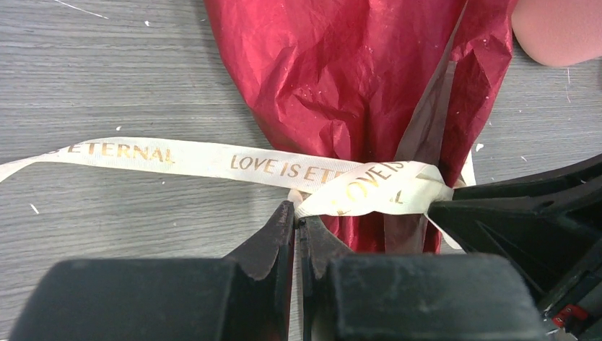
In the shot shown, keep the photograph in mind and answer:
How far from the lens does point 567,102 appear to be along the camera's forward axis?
0.349 m

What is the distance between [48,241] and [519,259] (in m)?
0.272

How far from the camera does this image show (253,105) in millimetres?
187

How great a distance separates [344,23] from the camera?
0.202 m

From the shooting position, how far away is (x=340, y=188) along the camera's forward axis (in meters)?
0.140

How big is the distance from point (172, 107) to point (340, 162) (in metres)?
0.125

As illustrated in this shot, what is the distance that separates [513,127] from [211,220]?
313 millimetres

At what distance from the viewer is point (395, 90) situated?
9.23 inches

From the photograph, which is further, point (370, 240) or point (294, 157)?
point (370, 240)

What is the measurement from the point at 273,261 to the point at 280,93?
0.123 meters

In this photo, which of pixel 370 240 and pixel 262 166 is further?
pixel 370 240

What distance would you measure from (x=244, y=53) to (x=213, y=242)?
133 mm

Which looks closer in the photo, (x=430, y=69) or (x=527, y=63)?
(x=430, y=69)

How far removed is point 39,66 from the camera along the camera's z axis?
18.9 cm

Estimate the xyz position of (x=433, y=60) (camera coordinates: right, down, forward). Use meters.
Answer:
(0.101, -0.084, 0.236)

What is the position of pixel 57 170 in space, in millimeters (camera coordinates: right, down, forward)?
(-154, 0, 194)

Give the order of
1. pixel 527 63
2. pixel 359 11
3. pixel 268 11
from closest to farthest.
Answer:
1. pixel 268 11
2. pixel 359 11
3. pixel 527 63

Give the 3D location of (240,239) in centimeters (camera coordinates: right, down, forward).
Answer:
(-4.6, 5.2, 23.4)

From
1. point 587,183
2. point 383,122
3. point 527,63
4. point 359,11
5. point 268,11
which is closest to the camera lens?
point 587,183

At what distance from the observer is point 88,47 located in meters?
0.197

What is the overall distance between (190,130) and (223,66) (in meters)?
0.052

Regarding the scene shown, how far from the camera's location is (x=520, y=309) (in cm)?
3.0

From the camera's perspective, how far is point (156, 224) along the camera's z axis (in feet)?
0.704
